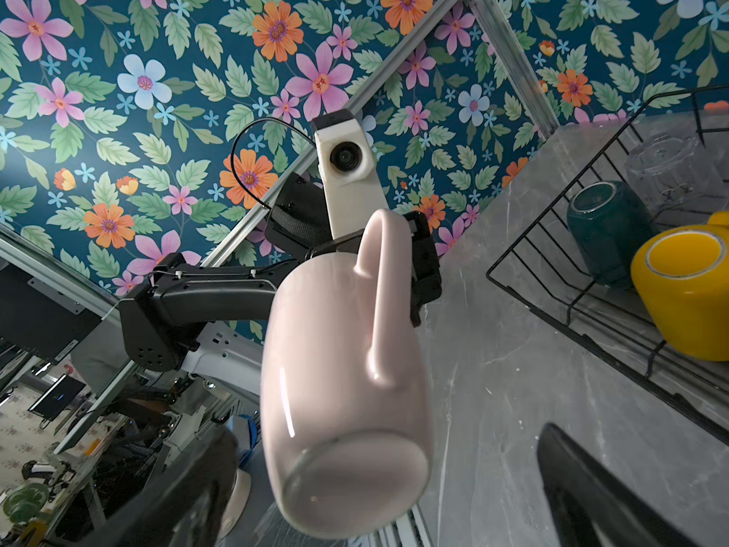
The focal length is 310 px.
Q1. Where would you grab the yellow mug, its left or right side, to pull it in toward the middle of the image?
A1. Left.

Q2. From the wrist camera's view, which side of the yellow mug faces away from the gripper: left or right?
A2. Right.

